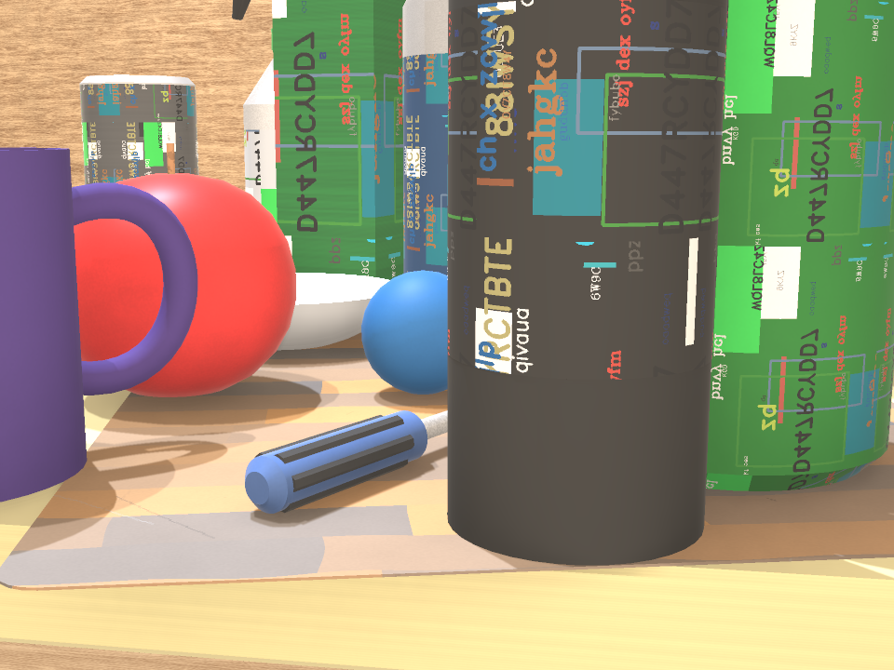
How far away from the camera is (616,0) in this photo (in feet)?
0.710

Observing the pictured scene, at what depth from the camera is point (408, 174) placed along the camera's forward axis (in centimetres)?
44.7

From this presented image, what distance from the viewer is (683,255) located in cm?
23.1

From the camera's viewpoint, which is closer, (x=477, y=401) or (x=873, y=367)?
(x=477, y=401)

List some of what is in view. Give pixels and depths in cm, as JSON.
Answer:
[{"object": "mug", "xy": [51, 314], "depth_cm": 28.4}]

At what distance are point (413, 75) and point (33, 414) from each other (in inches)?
8.51

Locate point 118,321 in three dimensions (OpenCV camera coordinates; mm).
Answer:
(-102, -4, 349)

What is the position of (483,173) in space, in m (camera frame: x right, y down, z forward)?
(0.008, -0.033, 0.232)

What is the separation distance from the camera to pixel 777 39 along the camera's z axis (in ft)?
0.856

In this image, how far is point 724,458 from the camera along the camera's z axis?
0.280m

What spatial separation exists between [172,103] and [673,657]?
0.498 metres

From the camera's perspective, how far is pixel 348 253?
60.1cm

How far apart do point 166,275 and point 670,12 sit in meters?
0.172

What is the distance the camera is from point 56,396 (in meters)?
0.288

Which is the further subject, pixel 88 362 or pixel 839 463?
pixel 88 362

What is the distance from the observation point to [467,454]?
0.812ft

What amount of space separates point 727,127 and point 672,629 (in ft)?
0.382
